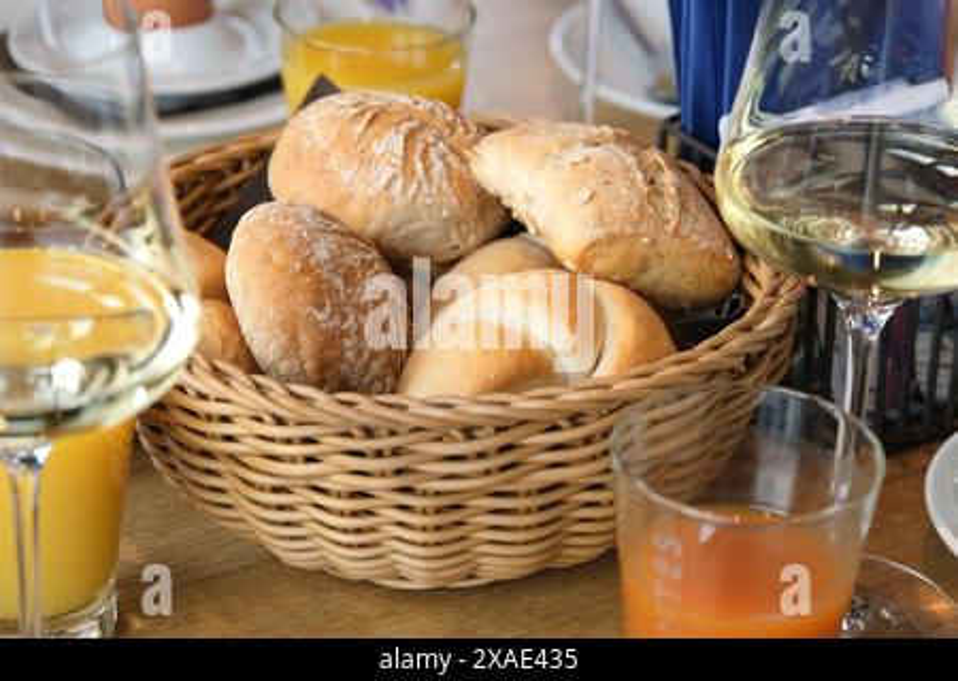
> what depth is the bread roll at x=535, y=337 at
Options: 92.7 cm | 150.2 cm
92.7 cm
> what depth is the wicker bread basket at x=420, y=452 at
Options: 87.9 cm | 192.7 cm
87.9 cm
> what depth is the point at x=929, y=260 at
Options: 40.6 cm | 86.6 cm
86.6 cm
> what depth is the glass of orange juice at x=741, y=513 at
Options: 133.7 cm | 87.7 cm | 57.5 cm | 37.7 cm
87.7 cm
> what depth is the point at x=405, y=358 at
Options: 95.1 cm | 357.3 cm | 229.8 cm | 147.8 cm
95.1 cm
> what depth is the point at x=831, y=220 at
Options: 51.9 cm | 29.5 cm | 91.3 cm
91.3 cm
